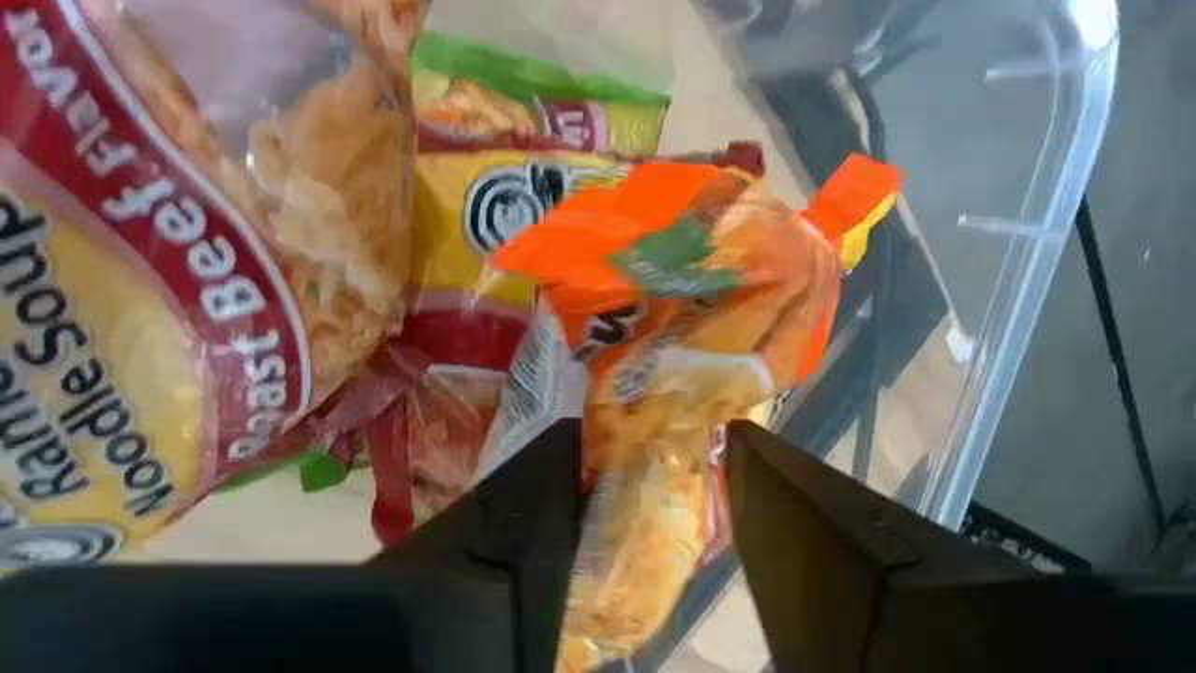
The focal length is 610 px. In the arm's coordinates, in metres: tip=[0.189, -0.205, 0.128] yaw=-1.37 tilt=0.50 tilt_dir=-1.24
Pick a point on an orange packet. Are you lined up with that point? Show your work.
Orange packet: pixel (692, 318)
Spot straight below the gripper: (656, 443)
Offset right in the image ≈ 0.001 m
Offset up in the image ≈ 0.024 m
Image right, in the arm's axes = (cos(yaw), sin(yaw)) = (cos(-1.37), sin(-1.37)) = (0.199, -0.980)
Image up, in the arm's axes = (-sin(yaw), cos(yaw)) = (0.980, 0.199)
Move = offset right * image right + offset up * image up = 0.001 * (0.199, -0.980) + 0.024 * (0.980, 0.199) = (0.024, 0.004) m
Goal = tip + move = (0.189, -0.205) + (0.024, 0.004) = (0.213, -0.201) m
Distance to move = sqrt(0.024^2 + 0.004^2) = 0.024 m
Lined up (within 0.02 m)? 0.024 >= 0.02, so no
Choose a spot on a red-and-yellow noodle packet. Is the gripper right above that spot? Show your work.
Red-and-yellow noodle packet: pixel (170, 318)
Spot straight below the gripper: (656, 443)
Offset right in the image ≈ -0.073 m
Offset up in the image ≈ 0.023 m
Image right, in the arm's axes = (cos(yaw), sin(yaw)) = (cos(-1.37), sin(-1.37)) = (0.199, -0.980)
Image up, in the arm's axes = (-sin(yaw), cos(yaw)) = (0.980, 0.199)
Move = offset right * image right + offset up * image up = -0.073 * (0.199, -0.980) + 0.023 * (0.980, 0.199) = (0.008, 0.076) m
Goal = tip + move = (0.189, -0.205) + (0.008, 0.076) = (0.197, -0.129) m
Distance to move = sqrt(0.008^2 + 0.076^2) = 0.076 m
Lined up (within 0.02 m)? 0.076 >= 0.02, so no
